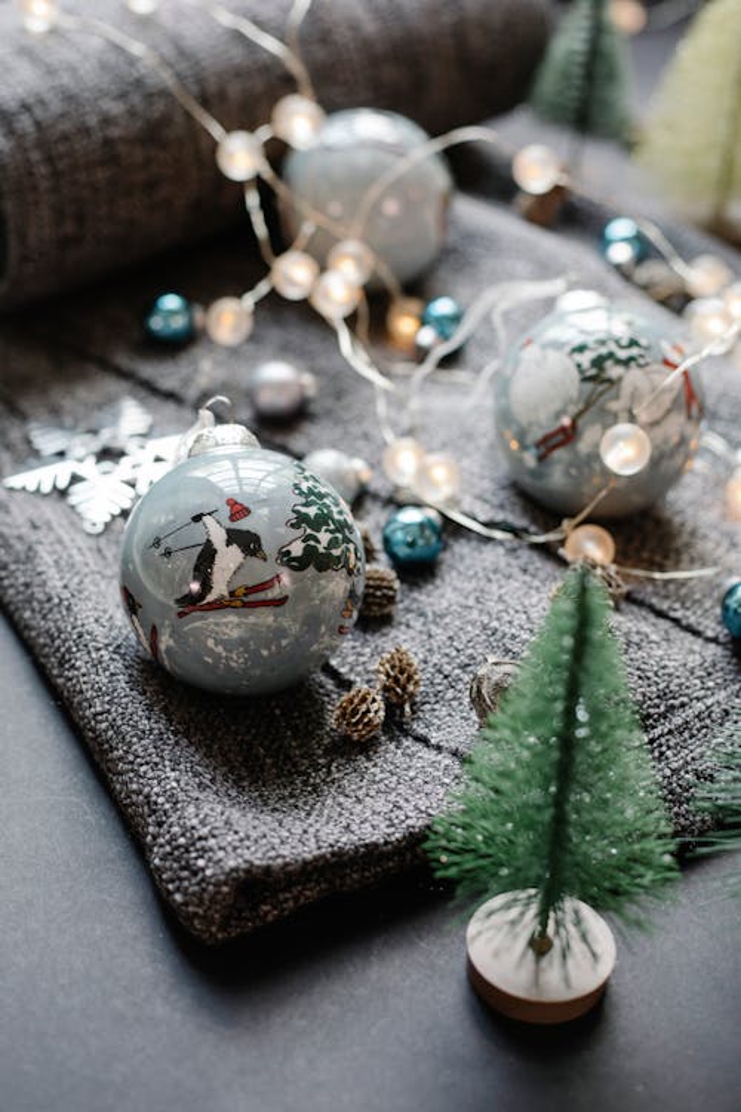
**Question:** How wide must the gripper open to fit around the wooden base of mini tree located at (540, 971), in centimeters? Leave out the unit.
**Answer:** 4

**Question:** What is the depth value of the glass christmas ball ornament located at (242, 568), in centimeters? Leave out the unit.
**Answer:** 66

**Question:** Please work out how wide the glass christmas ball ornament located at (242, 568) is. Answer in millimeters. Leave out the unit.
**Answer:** 77

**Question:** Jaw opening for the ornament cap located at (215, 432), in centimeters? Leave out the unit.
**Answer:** 2

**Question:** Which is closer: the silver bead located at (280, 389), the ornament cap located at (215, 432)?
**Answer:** ornament cap

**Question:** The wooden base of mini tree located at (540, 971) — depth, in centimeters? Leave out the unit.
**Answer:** 62

